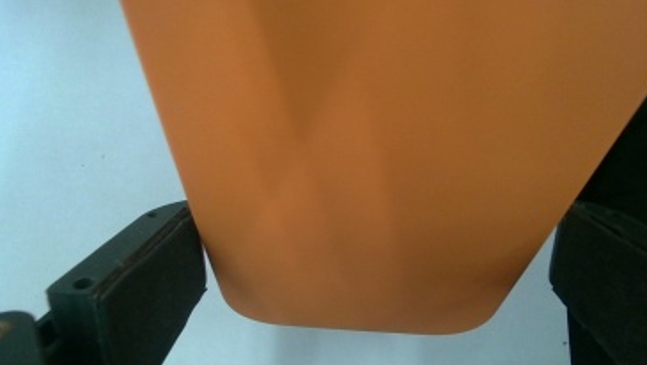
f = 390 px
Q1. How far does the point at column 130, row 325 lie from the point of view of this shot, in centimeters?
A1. 6.1 cm

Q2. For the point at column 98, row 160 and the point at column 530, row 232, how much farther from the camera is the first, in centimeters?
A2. 10.5 cm

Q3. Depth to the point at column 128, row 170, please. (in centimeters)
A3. 17.1 cm

